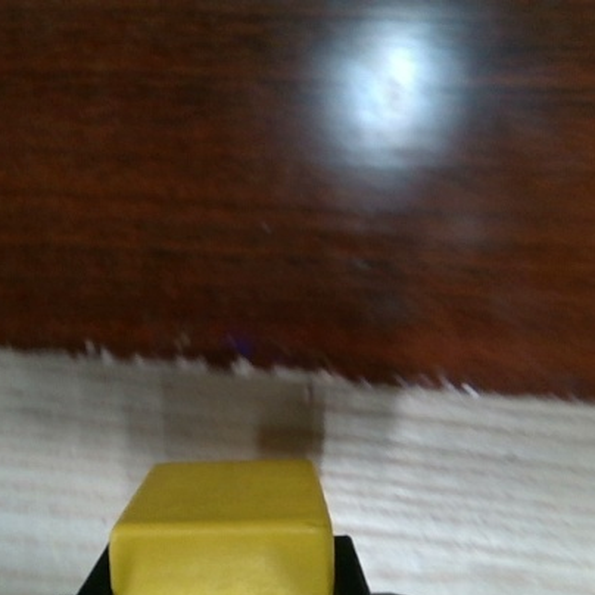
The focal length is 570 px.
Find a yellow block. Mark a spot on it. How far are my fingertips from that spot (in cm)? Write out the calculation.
Where the fingertips would meet: pixel (231, 563), depth ≈ 16.4 cm
Yellow block: pixel (221, 548), depth ≈ 12.6 cm
Forward = object depth - fingertip depth = 12.6 - 16.4 = -3.8 cm
Right of the fingertips ≈ 0.0 cm
Down from the fingertips ≈ -1.7 cm
Distance = √(forward² + right² + down²) = √((-3.8)² + 0.0² + (-1.7)²) = 4.2 cm
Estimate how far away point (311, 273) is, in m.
0.108
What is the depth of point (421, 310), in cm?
10.8
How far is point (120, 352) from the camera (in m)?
0.109
